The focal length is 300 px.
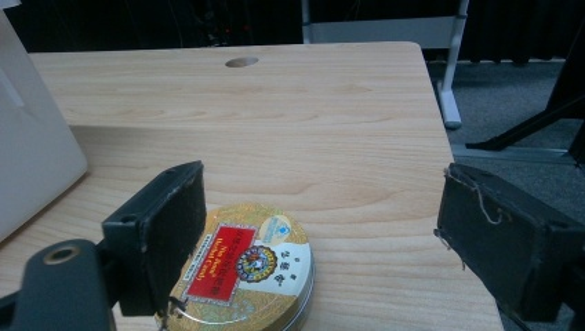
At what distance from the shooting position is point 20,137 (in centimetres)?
18.4

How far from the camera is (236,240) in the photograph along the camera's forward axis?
0.14m

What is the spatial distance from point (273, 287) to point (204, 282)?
0.03 meters

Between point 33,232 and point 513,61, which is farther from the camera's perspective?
point 513,61

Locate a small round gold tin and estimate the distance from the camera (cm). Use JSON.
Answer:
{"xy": [251, 269], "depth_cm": 12.6}

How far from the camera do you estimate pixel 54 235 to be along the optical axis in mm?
186

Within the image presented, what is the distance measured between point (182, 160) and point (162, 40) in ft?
5.41

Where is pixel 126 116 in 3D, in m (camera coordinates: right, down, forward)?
(-0.179, -0.053, 0.322)

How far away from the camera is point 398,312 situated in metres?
0.13

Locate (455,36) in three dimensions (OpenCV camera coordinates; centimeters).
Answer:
(78.8, -61.9, 143.2)

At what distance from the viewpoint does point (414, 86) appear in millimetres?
315

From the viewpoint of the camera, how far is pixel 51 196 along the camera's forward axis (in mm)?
207

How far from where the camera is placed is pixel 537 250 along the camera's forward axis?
0.200ft

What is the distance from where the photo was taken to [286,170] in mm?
219

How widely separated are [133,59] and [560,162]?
139.9 centimetres

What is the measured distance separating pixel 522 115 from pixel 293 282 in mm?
1685

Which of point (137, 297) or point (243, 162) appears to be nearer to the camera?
point (137, 297)

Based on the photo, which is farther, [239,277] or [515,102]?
[515,102]
